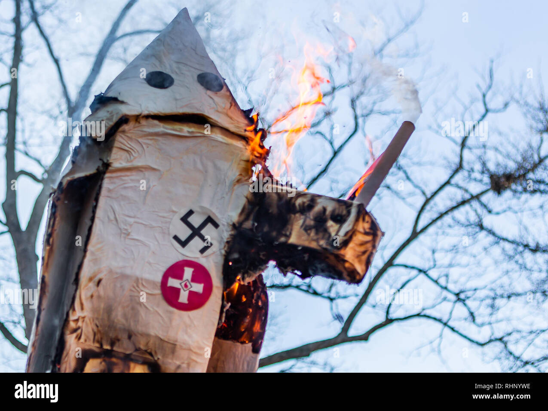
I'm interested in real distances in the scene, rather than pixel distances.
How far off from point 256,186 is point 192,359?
3.76ft

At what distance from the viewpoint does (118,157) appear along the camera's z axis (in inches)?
164

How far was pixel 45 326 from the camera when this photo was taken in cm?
404

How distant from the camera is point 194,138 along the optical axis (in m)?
4.30

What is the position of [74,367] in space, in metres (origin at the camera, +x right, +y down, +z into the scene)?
(-1.12, 0.91, 3.73)

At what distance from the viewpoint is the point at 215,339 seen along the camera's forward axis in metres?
4.77

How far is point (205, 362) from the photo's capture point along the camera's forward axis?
3962 mm

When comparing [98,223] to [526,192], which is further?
[526,192]

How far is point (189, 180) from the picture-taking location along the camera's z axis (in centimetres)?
422

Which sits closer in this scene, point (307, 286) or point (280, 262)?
point (280, 262)

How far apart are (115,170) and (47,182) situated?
5.06 metres

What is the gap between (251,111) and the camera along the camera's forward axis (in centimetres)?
459

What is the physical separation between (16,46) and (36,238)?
8.66ft

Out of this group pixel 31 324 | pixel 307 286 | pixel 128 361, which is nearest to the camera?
pixel 128 361

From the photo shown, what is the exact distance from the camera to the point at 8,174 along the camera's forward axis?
873 cm

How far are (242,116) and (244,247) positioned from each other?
0.95 m

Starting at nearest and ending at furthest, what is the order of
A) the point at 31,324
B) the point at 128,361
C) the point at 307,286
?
the point at 128,361
the point at 31,324
the point at 307,286

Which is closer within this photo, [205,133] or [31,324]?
[205,133]

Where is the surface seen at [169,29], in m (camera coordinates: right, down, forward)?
(-0.75, -1.27, 4.84)

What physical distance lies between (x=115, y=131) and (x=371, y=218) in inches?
66.9

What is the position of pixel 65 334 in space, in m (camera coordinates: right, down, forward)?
(-1.18, 0.73, 3.79)

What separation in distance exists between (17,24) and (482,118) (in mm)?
6417

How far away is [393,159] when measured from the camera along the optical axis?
4271 mm
